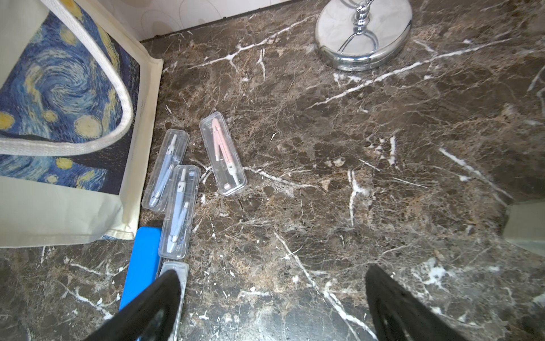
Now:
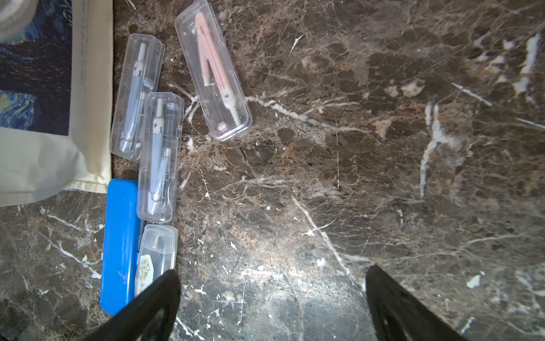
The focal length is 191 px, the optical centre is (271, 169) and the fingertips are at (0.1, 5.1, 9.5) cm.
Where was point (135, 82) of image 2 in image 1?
[167, 158]
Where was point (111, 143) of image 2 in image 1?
[143, 200]
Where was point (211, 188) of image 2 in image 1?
[216, 230]
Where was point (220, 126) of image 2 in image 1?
[225, 186]
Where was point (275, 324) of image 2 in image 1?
[263, 336]
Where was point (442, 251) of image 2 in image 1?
[369, 260]
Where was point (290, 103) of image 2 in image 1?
[271, 170]
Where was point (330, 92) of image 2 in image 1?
[294, 164]
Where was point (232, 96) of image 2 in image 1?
[234, 167]
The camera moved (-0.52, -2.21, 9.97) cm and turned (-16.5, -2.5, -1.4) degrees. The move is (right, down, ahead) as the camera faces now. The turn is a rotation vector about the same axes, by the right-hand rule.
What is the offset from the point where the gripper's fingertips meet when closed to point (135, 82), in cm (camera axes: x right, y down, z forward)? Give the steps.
Match in image 1: (167, 158)
Lens distortion: small
Corrected for the turn = (167, 158) rotated by (16.5, 2.5, 1.4) degrees = (173, 99)
Disparity in x = 173 − 135 = 38 px
Pixels from centre = 173 − 271 = -98 px
Depth = (focal length × move right − pixels from centre × move ahead) / disparity = (191 × (-0.52) − (-98) × 9.97) / 38 = (-99.32 − (-977.06)) / 38 = 877.74 / 38 = 23.1 cm
Right of the camera ≈ -16.4 cm
Down from the camera ≈ -9.8 cm
From the fingertips = (right, down, depth) − fingertips = (-16.4, -9.8, 23.1) − (0.1, 5.1, 9.5) = (-16.5, -14.9, 13.6) cm
Would the fingertips close on that exact spot? no
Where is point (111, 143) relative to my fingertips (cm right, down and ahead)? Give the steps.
Match in image 1: (143, 200)
Lens distortion: small
Corrected for the turn = (143, 200) rotated by (16.5, 2.5, 1.4) degrees = (155, 142)
Disparity in x = 155 − 111 = 44 px
Pixels from centre = 155 − 271 = -116 px
Depth = (focal length × move right − pixels from centre × move ahead) / disparity = (191 × (-0.52) − (-116) × 9.97) / 44 = (-99.32 − (-1156.52)) / 44 = 1057.2 / 44 = 24.0 cm
Right of the camera ≈ -20.1 cm
Down from the camera ≈ -3.0 cm
From the fingertips = (right, down, depth) − fingertips = (-20.1, -3.0, 24.0) − (0.1, 5.1, 9.5) = (-20.2, -8.1, 14.5) cm
Would the fingertips close on that exact spot? no
